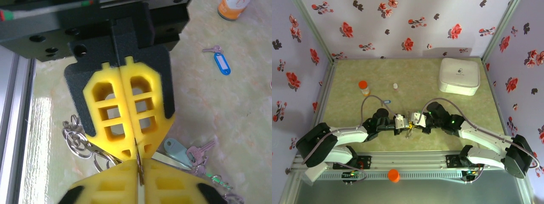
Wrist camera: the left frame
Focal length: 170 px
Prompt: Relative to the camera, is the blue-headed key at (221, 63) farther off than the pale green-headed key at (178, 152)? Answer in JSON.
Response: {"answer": true}

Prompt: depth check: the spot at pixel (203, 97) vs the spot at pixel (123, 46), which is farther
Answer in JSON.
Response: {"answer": "spot at pixel (203, 97)"}

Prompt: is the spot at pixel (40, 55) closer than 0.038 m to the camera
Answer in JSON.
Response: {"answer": false}

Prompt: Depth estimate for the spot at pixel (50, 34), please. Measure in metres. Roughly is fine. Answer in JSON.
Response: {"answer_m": 0.07}

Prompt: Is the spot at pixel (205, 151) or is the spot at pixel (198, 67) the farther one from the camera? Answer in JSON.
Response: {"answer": "spot at pixel (198, 67)"}

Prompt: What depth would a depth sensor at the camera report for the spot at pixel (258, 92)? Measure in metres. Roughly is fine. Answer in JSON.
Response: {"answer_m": 0.30}

